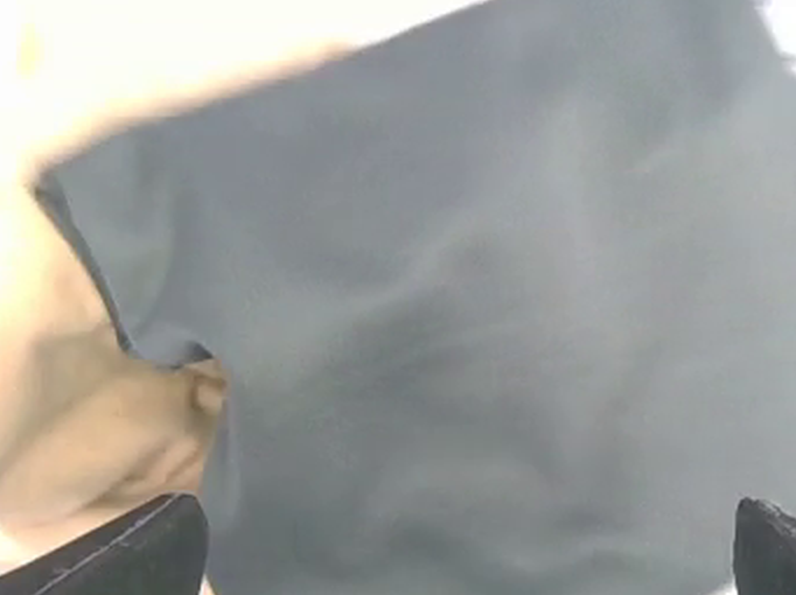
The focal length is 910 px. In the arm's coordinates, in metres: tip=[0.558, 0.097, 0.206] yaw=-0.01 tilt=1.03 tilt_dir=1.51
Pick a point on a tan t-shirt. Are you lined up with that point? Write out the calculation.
Tan t-shirt: at (15, 416)
Spot straight below the gripper: (452, 524)
Error right in the picture ≈ -0.103 m
Error up in the picture ≈ 0.024 m
Picture right, in the arm's axes = (cos(yaw), sin(yaw)) = (cos(-0.01), sin(-0.01)) = (1.000, -0.010)
Picture up, in the arm's axes = (-sin(yaw), cos(yaw)) = (0.010, 1.000)
Move = error right × picture right + error up × picture up = -0.103 × (1.000, -0.010) + 0.024 × (0.010, 1.000) = (-0.103, 0.025) m
Goal = tip + move = (0.558, 0.097) + (-0.103, 0.025) = (0.455, 0.122) m
Length of the move = √((-0.103)² + 0.025²) = 0.106 m
Lined up (within 0.02 m)? 0.106 ≥ 0.02, so no
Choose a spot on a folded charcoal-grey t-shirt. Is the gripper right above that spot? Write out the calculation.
Folded charcoal-grey t-shirt: at (503, 407)
Spot straight below the gripper: (452, 524)
Error right in the picture ≈ 0.013 m
Error up in the picture ≈ 0.031 m
Picture right, in the arm's axes = (cos(yaw), sin(yaw)) = (cos(-0.01), sin(-0.01)) = (1.000, -0.010)
Picture up, in the arm's axes = (-sin(yaw), cos(yaw)) = (0.010, 1.000)
Move = error right × picture right + error up × picture up = 0.013 × (1.000, -0.010) + 0.031 × (0.010, 1.000) = (0.013, 0.031) m
Goal = tip + move = (0.558, 0.097) + (0.013, 0.031) = (0.571, 0.128) m
Length of the move = √(0.013² + 0.031²) = 0.034 m
Lined up (within 0.02 m)? 0.034 ≥ 0.02, so no
